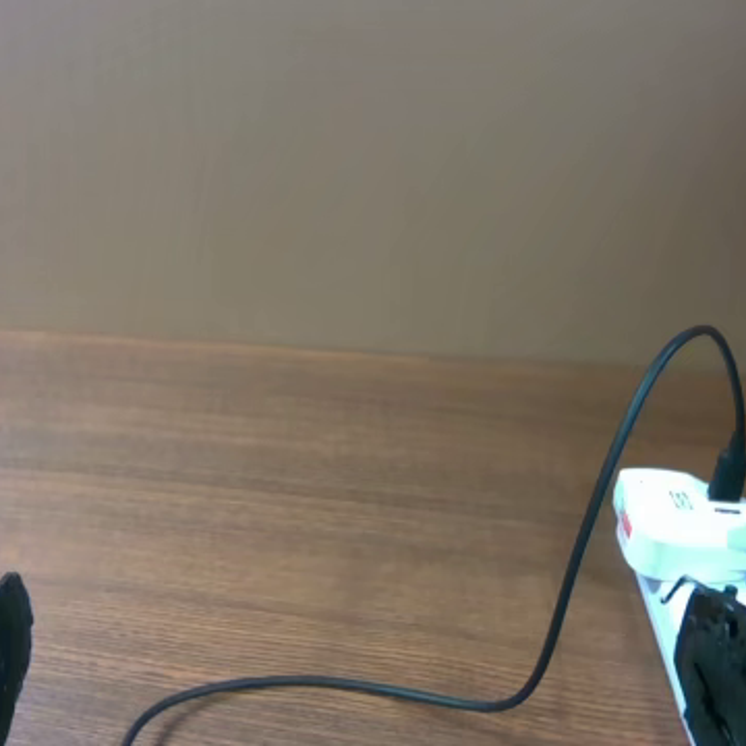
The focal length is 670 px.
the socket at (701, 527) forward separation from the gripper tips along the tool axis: 19.3 cm
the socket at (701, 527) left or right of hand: right
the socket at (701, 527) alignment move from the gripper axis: right 16.6 cm and down 13.2 cm
